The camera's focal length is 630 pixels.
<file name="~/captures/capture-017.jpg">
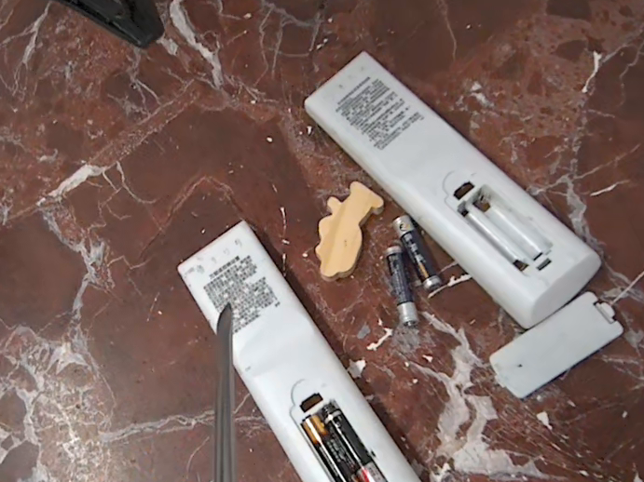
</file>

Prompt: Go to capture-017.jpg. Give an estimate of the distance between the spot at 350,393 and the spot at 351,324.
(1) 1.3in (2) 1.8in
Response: 2

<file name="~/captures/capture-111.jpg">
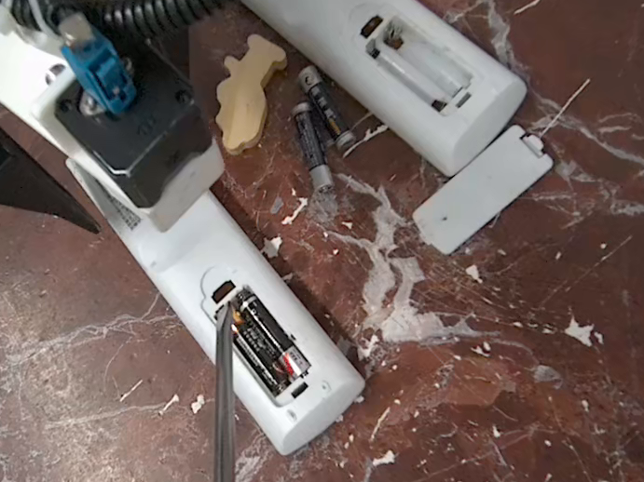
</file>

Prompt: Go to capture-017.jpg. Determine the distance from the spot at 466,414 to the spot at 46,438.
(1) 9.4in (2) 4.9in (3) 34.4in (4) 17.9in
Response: 1

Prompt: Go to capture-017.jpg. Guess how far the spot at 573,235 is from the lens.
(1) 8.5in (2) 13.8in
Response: 2

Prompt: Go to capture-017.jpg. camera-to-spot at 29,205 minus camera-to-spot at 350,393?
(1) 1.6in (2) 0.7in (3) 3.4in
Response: 3

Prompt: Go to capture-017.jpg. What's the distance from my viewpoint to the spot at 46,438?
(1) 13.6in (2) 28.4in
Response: 1

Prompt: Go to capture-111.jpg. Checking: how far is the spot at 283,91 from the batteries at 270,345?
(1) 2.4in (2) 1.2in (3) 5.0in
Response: 3

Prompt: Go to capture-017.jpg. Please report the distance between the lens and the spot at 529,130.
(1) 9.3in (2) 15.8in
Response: 2

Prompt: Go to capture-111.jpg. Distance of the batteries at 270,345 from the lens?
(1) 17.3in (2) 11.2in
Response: 2

